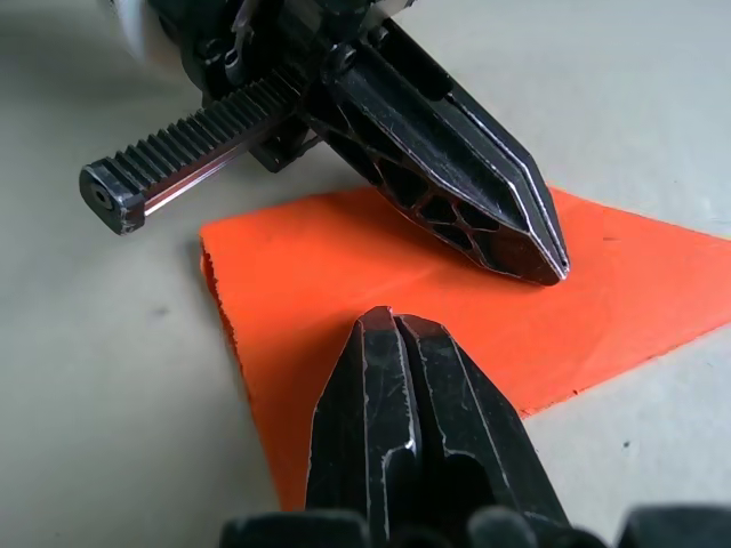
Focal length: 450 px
How distant is the spot at (592, 129) from the spot at (179, 161) in inches?
=> 5 in
What is the direct line distance between the spot at (109, 472) and the spot at (567, 214) in inches?
=> 5 in
The spot at (109, 472): less than 5 in from camera? (Y/N)
=> Y
What is the depth value of the spot at (179, 161) in inches?
=> 4 in
